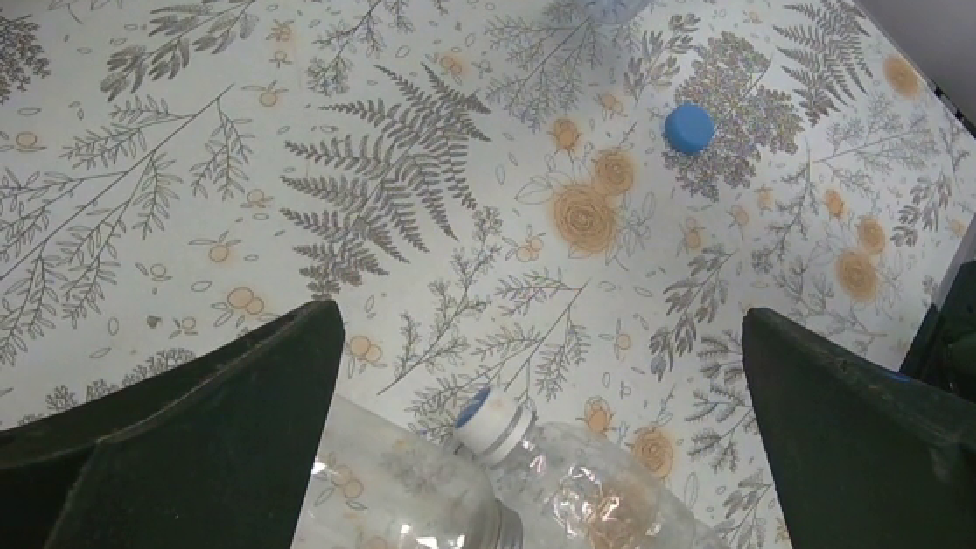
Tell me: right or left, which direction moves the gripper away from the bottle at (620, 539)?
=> left
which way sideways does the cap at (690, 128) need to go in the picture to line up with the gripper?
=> left
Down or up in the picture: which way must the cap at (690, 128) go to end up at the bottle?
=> down
